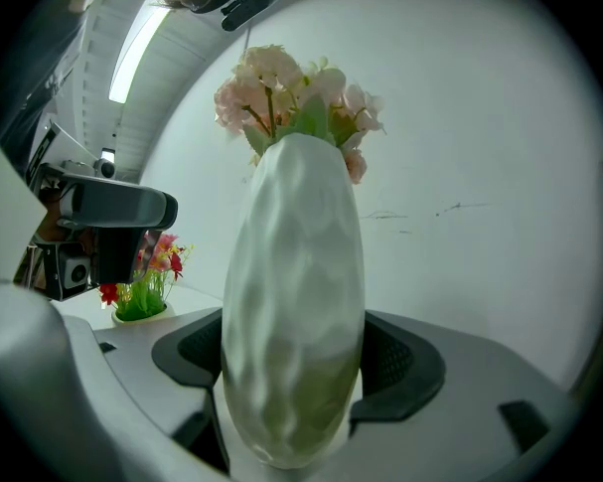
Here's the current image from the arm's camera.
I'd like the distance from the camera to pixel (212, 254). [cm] Measured from the camera, pixel (212, 254) is 48.6 cm away.
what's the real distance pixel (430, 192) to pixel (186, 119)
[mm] The segment joining pixel (430, 192) and pixel (186, 119) has a length of 1306 mm.
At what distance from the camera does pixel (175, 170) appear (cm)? Along the camera's viewing axis, pixel (175, 170) is 69.6 cm out.
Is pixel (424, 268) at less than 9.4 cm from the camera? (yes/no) No
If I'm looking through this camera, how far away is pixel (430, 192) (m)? The depth of pixel (430, 192) is 0.203 m.
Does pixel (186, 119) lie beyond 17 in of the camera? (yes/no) Yes
